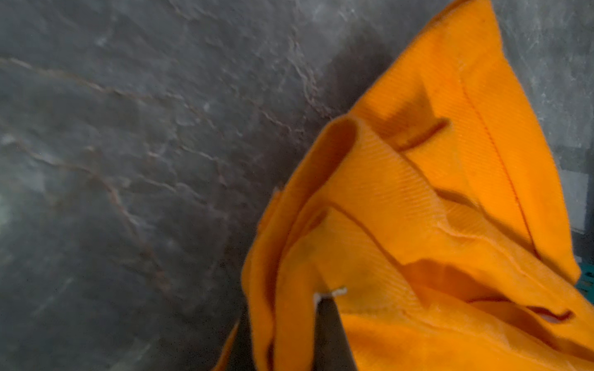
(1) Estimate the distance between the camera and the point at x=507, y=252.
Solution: ~137mm
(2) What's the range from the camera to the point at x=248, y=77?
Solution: ~77mm
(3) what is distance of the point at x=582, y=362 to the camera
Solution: ~182mm
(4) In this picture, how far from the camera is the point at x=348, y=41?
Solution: ~91mm
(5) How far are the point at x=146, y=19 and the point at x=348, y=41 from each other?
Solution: ~62mm
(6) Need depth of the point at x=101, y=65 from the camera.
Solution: ~59mm
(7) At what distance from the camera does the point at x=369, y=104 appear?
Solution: ~94mm
